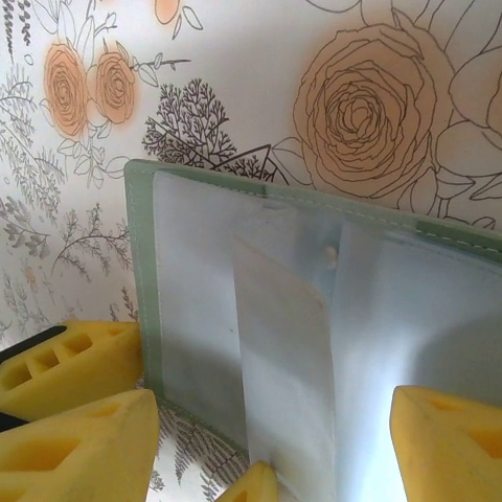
1. which way to nudge the arm for the thin leaf at [196, 20], left or right
In this image, the thin leaf at [196, 20] sits on the gripper's left.
2. up or down in the picture so the gripper points at the thin leaf at [196, 20]
To line up on the thin leaf at [196, 20], the camera view shows the gripper should go up.
3. How far forward must the end effector still travel before its fingertips come level with the thin leaf at [196, 20]?
Depth-wise, along the approach, the thin leaf at [196, 20] lies in front of the fingers by 70 mm.
